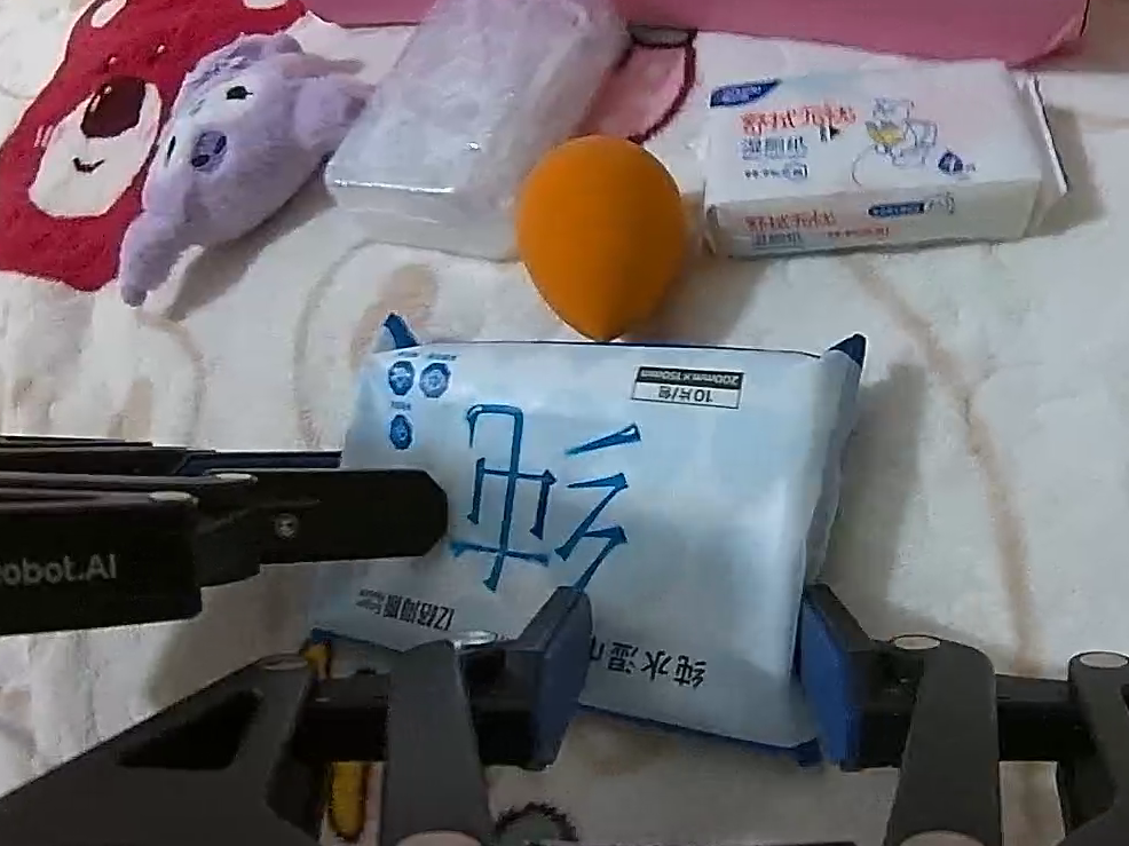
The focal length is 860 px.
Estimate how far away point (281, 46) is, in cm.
26.5
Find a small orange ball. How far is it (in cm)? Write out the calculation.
Position in the image: (598, 220)
Edges: (529, 273), (678, 191)
Size in pixels = sqrt((678 - 529)**2 + (273 - 191)**2) = 170 px
Real size ~ 3.8 cm
Distance = focal length * real size / size in pixels = 860 * 3.8 / 170 = 19.2 cm
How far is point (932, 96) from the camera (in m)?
0.19
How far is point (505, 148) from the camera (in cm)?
21.3
